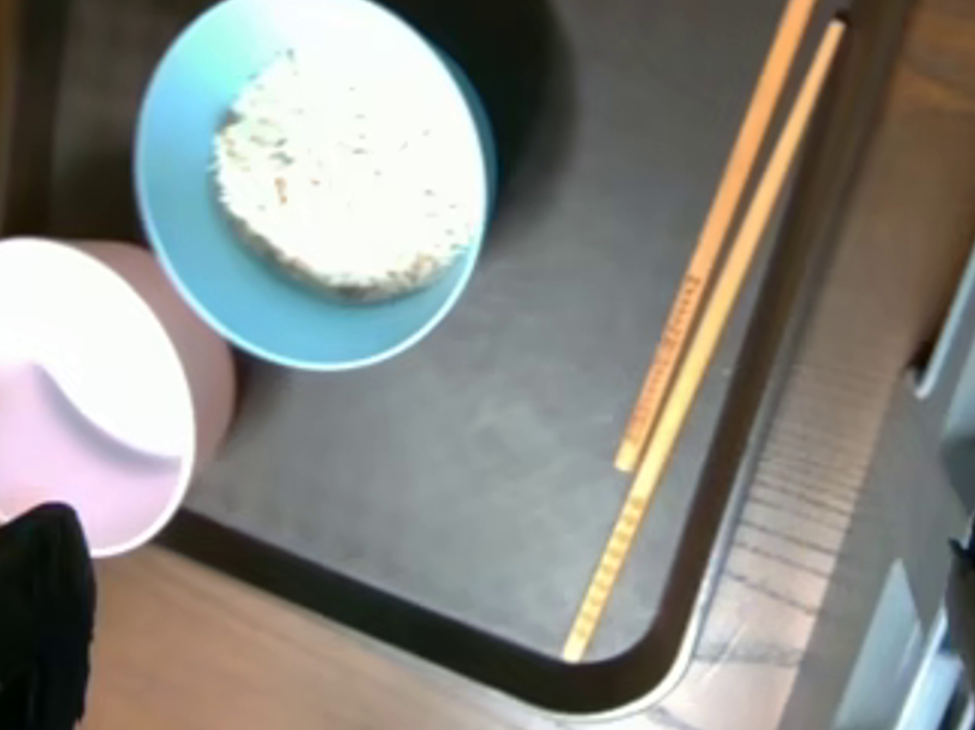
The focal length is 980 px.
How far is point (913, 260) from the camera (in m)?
0.298
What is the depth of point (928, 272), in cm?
29.8
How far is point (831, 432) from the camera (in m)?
0.317
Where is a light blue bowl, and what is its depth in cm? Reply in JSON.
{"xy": [285, 321], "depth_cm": 33.2}
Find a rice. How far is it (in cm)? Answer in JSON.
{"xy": [351, 185], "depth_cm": 33.2}
